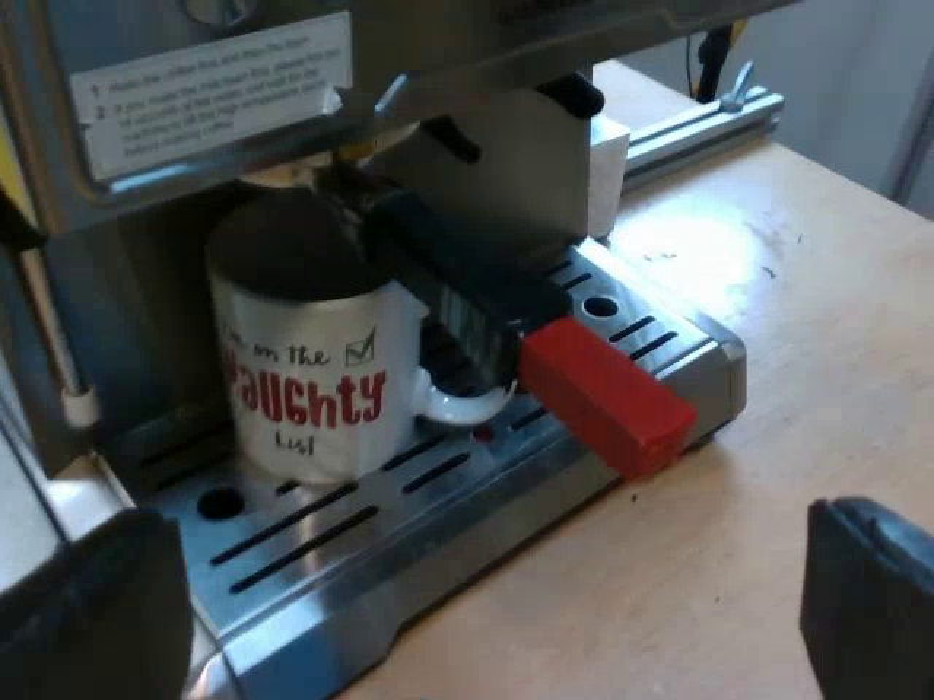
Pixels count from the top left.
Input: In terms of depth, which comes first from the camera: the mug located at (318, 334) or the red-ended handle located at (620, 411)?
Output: Should be the red-ended handle.
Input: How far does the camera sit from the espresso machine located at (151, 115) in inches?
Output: It's 8.0 inches away.
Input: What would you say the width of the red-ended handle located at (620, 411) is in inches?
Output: I'd say 0.9 inches.
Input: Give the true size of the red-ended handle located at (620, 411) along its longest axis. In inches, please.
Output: 1.9 inches.
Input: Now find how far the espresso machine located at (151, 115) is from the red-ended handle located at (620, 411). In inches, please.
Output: About 5.1 inches, straight-line.
